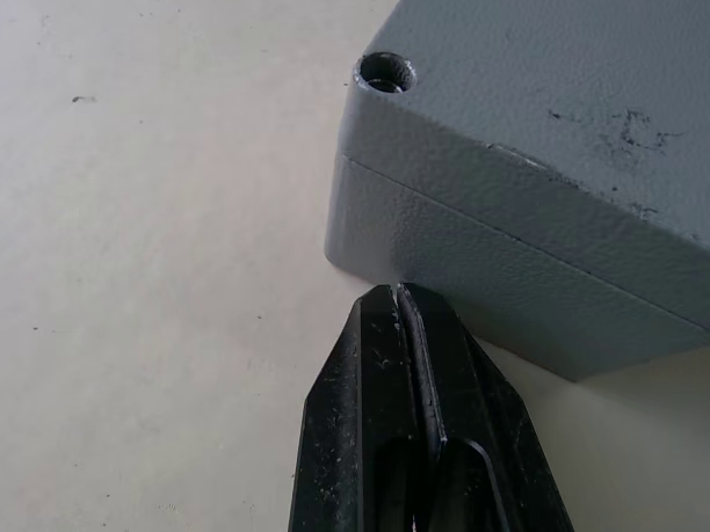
- How do the lid at (585, 111) and point (5, 390) compare, which is closer to the camera?
- Looks like the lid at (585, 111).
- Figure out whether point (309, 270) or point (493, 14) is nearer the camera.
- Going with point (493, 14).
- what is distance of point (362, 213) to the camera
A rough figure will do.
- 3 inches.
- Depth estimate for point (88, 64), please. A rough figure will do.
- 5 inches from the camera.
- distance point (309, 270) and the lid at (585, 111)
A rough figure will do.
- Around 3 inches.
